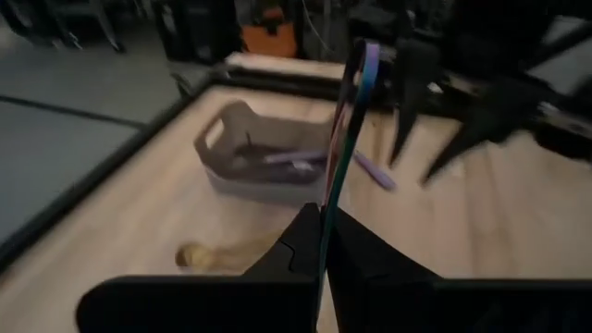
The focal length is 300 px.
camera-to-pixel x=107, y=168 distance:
46.6cm.
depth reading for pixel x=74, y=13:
300.3cm.
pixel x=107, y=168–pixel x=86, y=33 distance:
376.8cm.
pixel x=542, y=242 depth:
36.8cm.
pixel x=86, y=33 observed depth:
326.4cm.
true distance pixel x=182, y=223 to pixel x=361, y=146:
31.0cm.
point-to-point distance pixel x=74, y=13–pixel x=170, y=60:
110.4cm.
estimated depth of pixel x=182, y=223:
39.9cm.
